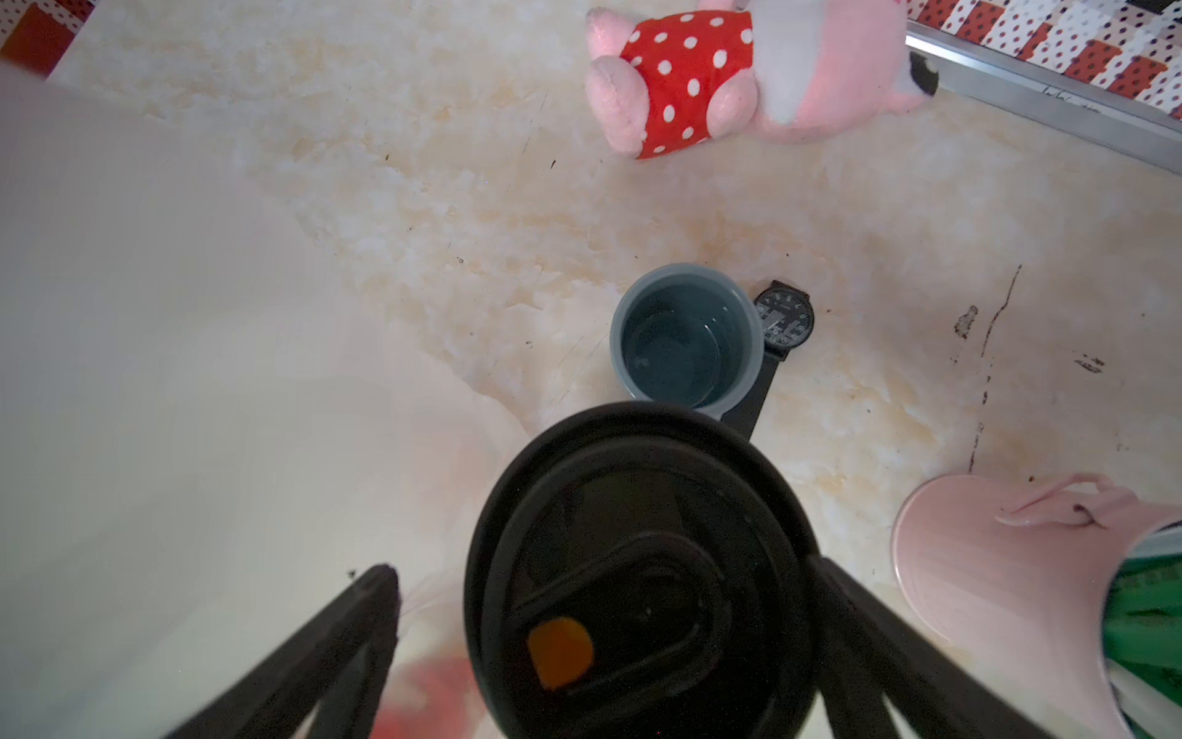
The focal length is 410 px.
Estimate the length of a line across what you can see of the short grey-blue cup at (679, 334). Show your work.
Actual size ≈ 7.5 cm
Endpoints: (613, 317), (761, 356)
Size in the image = sqrt((761 - 613)^2 + (356 - 317)^2) = 153 px
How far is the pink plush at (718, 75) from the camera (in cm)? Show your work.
Actual size ≈ 19.2 cm
Endpoints: (586, 85), (921, 60)
Size in the image = sqrt((921 - 586)^2 + (85 - 60)^2) = 336 px
Distance = focal length * actual size / size in the image = 410 * 19.2 / 336 = 23.4 cm
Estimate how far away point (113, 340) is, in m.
0.311
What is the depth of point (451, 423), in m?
0.285
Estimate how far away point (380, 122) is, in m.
0.321
